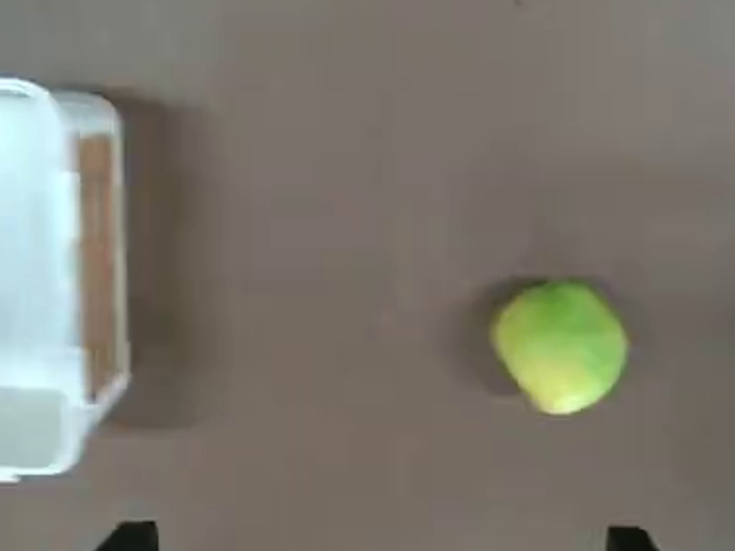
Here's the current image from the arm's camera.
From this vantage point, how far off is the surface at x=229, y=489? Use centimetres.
About 55.1 centimetres.
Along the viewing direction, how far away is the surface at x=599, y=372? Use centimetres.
About 44.8 centimetres.
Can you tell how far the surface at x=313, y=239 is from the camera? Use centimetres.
About 50.5 centimetres.
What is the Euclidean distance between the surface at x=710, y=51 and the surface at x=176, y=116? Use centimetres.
About 33.9 centimetres.
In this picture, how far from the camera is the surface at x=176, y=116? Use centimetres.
About 49.2 centimetres.
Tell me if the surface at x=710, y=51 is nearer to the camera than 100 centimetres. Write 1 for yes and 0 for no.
1
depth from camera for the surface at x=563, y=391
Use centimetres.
About 44.7 centimetres.
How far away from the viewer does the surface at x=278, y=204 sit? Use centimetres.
About 50.1 centimetres.
